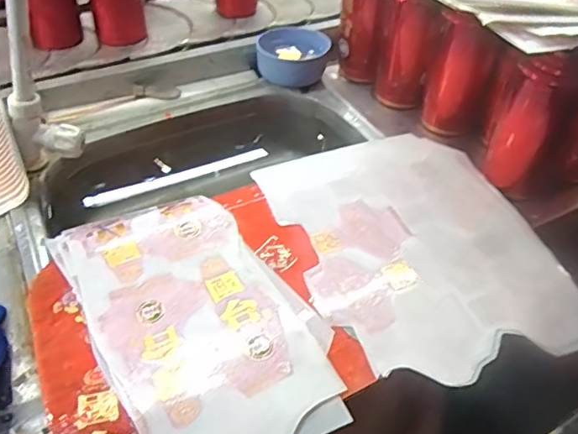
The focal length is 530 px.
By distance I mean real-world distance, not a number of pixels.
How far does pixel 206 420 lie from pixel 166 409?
3.4cm

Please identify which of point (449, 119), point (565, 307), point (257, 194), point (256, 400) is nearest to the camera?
point (256, 400)

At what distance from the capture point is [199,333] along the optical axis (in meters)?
0.488

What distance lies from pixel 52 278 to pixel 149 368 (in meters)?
0.144

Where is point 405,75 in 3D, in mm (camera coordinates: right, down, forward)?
(164, -200, 739)

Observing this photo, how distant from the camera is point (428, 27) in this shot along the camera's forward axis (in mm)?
676

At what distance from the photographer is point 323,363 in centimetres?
47.6

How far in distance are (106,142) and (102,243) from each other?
201mm

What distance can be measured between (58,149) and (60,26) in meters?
0.261

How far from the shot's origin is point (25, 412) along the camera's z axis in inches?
17.10

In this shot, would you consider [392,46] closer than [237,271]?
No

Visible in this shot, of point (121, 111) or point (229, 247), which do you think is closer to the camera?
point (229, 247)

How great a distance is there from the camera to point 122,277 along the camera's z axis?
1.720ft

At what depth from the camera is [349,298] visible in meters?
0.526

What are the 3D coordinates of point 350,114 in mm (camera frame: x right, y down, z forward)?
(88, -146, 750)

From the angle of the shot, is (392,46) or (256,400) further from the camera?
(392,46)

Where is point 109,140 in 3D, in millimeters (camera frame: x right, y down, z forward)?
(-242, -104, 710)

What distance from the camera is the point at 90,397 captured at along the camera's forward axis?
440mm

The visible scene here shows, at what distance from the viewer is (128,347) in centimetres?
47.3

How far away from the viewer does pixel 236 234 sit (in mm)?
581

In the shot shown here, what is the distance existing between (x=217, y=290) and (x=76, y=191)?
0.314m

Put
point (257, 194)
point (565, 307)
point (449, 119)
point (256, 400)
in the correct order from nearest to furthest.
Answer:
point (256, 400) → point (565, 307) → point (257, 194) → point (449, 119)

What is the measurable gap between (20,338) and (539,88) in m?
0.565
